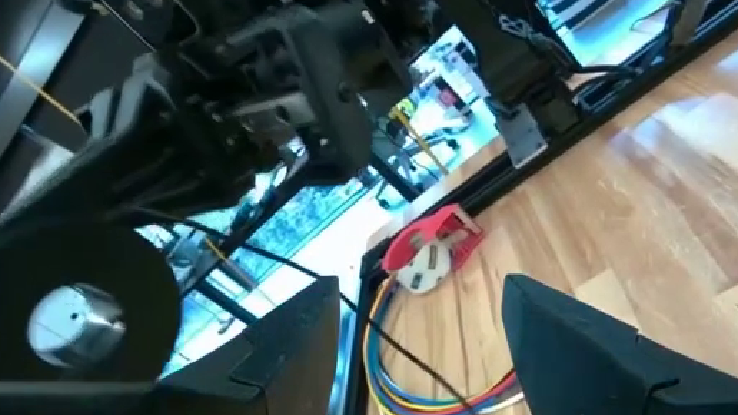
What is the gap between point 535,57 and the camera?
54.2 cm

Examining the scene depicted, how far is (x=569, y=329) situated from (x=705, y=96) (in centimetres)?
53.1

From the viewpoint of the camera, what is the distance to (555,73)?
1.847 feet

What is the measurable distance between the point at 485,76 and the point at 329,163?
442 mm

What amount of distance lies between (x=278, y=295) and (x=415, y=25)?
349.9 cm

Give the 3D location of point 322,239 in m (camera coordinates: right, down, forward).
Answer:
(-0.387, 0.270, 3.855)

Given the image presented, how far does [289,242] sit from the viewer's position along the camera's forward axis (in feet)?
12.38

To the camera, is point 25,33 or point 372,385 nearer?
point 372,385

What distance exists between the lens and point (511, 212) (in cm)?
59.7

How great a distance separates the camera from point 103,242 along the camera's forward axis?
156mm

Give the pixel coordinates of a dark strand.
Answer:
[405,351]

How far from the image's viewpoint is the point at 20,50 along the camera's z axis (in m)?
3.17

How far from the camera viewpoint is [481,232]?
0.61 metres

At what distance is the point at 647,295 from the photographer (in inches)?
14.57

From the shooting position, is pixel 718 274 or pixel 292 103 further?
pixel 718 274

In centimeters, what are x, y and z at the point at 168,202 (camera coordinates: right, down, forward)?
(-7.9, -0.2, 18.1)

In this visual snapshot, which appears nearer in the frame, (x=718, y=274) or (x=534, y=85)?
(x=718, y=274)

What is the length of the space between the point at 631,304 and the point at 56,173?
40.1cm
